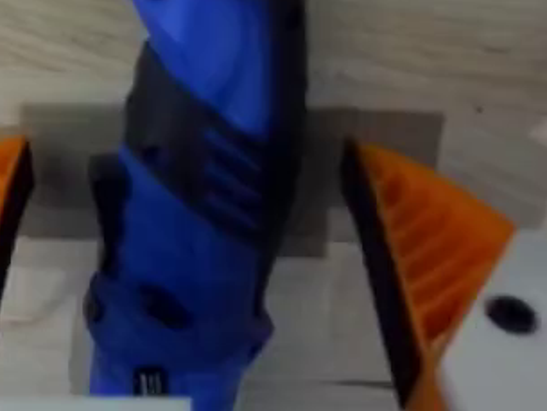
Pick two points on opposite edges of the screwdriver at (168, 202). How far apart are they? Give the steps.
Physical size ≈ 5.2 cm
Edge pixels: (94, 191), (285, 220)
Apparent size = √((285 − 94)² + (220 − 191)²) = 193 px
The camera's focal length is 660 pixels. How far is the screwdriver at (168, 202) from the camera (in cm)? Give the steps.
Depth = focal length × physical size / apparent size = 660 × 5.2 / 193 = 17.8 cm
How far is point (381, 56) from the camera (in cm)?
19.2
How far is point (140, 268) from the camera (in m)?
0.18
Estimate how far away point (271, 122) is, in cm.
15.9
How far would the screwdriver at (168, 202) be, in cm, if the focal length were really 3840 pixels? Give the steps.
Depth = focal length × physical size / apparent size = 3840 × 5.2 / 193 = 103.5 cm
